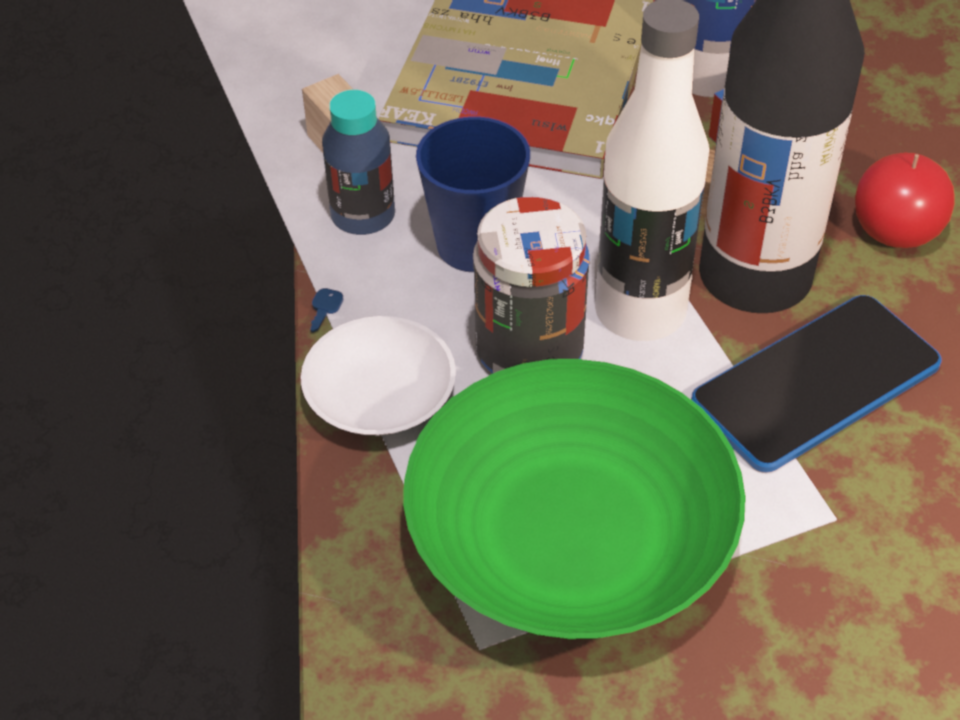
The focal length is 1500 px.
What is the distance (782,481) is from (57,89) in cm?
165.4

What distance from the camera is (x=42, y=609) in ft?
5.438

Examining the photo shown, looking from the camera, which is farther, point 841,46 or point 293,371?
point 293,371

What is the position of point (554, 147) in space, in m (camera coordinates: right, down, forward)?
(0.052, -0.149, 1.052)

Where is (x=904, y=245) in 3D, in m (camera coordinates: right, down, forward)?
(0.282, -0.076, 0.993)

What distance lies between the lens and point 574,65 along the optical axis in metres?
1.111

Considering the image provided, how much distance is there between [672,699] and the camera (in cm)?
79.6

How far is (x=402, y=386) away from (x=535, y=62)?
12.31 inches

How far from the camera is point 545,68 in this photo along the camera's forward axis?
3.639 ft

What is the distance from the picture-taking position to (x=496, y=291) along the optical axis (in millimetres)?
876

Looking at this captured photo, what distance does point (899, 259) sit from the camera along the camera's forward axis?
3.302 ft

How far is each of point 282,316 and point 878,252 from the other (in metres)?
1.067

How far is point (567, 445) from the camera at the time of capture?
89.8cm

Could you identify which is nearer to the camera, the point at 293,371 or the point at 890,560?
the point at 890,560

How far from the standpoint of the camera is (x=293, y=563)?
169.3cm

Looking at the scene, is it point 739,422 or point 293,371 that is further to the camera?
point 293,371

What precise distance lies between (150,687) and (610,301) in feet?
2.852
